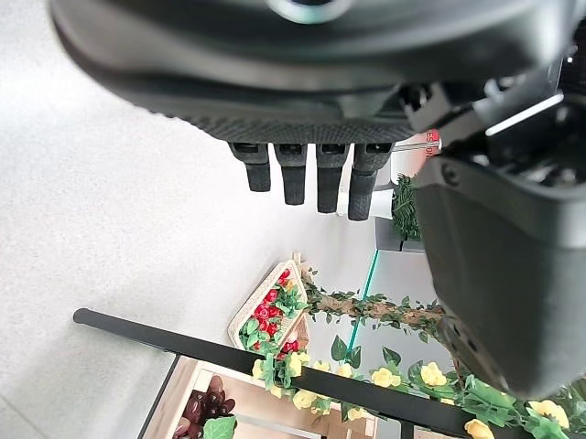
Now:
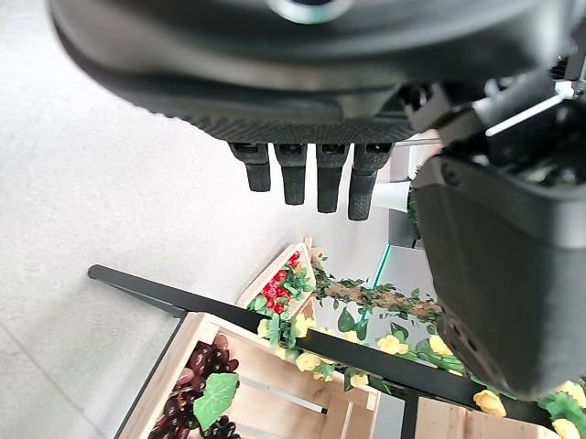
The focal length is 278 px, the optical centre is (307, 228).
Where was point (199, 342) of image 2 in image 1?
[193, 391]
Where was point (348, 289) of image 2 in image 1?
[340, 302]
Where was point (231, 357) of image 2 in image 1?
[226, 397]
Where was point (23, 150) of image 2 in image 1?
[1, 201]
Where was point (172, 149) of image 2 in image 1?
[154, 183]
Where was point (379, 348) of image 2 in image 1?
[373, 382]
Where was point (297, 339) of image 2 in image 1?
[292, 379]
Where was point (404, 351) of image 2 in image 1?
[397, 383]
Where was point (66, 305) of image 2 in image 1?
[52, 353]
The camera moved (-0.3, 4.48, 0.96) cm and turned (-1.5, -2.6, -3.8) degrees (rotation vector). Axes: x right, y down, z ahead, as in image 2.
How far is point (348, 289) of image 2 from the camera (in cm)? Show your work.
In image 1: (340, 302)
Lens distortion: small
Without the rotation = (340, 302) rotated by (1.5, 2.6, 3.8) degrees = (348, 297)
Shift in y = 297 - 289 = 8 px, too small to triangulate
Depth by eye: about 139.6 cm
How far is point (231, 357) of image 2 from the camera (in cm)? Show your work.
In image 1: (226, 397)
Lens distortion: small
Without the rotation = (226, 397) rotated by (1.5, 2.6, 3.8) degrees = (230, 380)
Shift in y = 380 - 357 = 23 px
Pixels from centre = 380 - 228 = 152 px
Depth = (focal length * move down - pixels from centre * move ahead) / shift = (278 * 4.48 - 152 * 0.96) / 23 = (1245.44 - 145.92) / 23 = 1099.52 / 23 = 47.8 cm
